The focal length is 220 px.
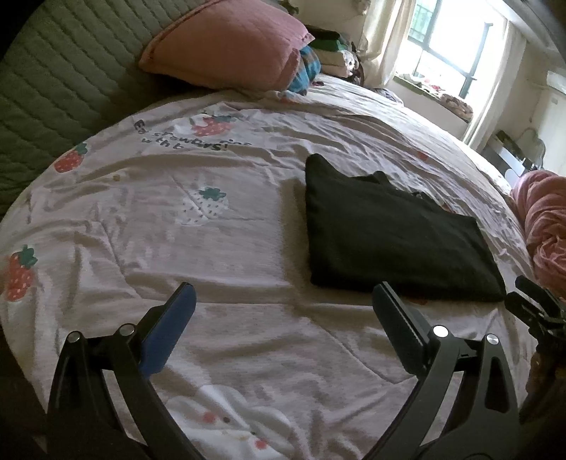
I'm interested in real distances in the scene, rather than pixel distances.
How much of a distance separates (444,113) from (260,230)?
3113 mm

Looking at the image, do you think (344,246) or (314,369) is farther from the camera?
(344,246)

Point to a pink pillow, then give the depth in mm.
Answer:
(226, 42), 425 mm

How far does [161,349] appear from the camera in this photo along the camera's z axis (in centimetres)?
6.8

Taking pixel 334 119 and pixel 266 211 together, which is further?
pixel 334 119

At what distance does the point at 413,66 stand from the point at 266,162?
137.35 inches

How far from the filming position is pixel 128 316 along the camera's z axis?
13.5 centimetres

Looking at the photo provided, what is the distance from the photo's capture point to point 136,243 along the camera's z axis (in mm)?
197

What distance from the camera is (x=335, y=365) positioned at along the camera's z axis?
0.159 meters

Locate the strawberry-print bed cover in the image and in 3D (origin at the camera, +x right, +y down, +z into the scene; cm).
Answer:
(159, 248), at (-12.8, 2.4, 20.2)

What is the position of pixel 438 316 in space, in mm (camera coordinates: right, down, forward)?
(200, 117, 209)

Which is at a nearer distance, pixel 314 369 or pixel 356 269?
pixel 314 369

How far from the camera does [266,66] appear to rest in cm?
48.0

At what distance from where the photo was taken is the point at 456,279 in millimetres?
235

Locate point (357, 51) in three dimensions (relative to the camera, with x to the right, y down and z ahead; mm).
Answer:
(858, -1992, 1800)

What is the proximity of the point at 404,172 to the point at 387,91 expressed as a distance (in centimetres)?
220.8

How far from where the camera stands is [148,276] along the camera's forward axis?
167mm

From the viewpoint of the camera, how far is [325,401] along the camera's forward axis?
133mm

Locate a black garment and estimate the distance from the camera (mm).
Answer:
(393, 230), 269 mm

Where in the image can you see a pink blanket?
[545, 223]

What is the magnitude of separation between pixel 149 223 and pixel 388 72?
2.663 m

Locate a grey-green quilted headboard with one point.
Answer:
(60, 81)
